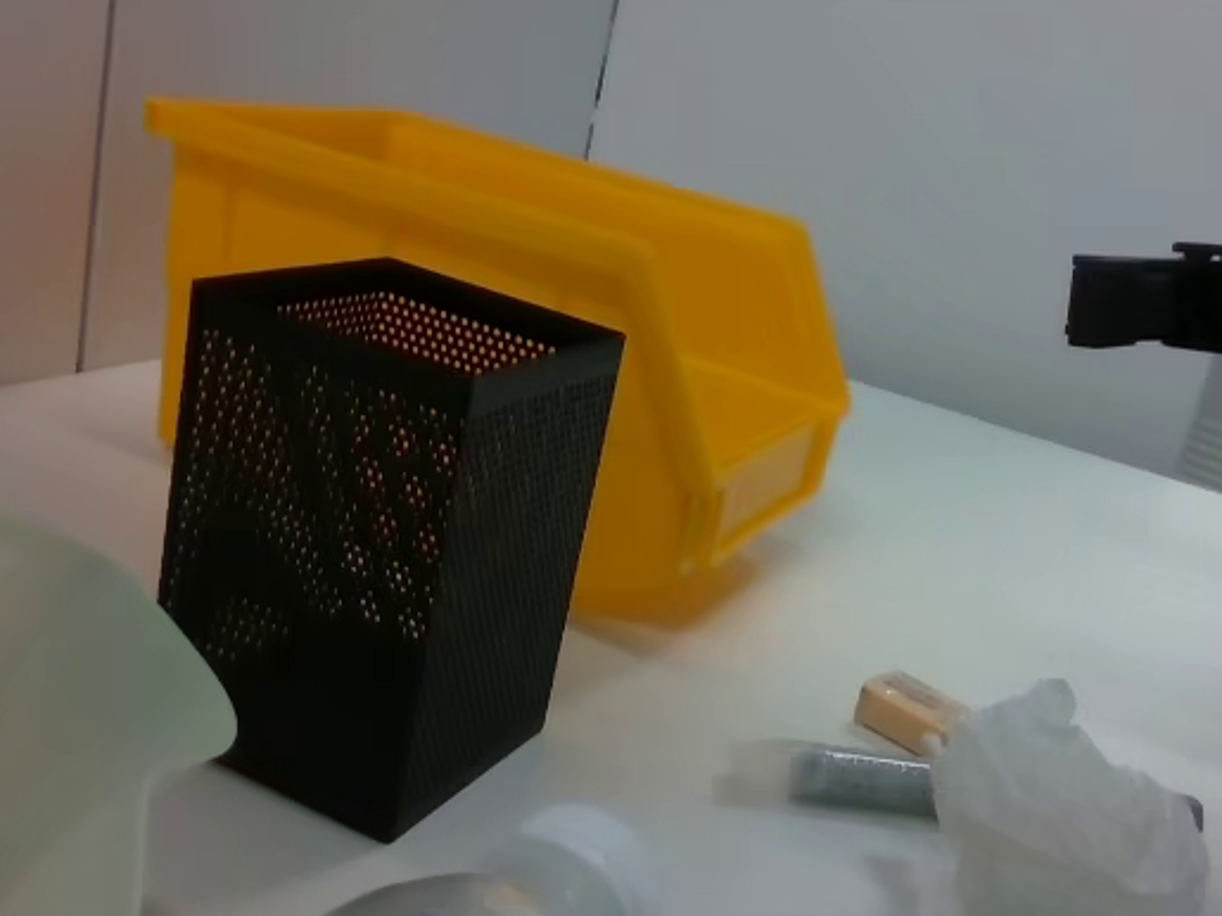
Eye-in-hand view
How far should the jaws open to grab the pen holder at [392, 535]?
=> approximately 3.8 inches
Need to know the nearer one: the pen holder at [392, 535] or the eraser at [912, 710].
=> the pen holder
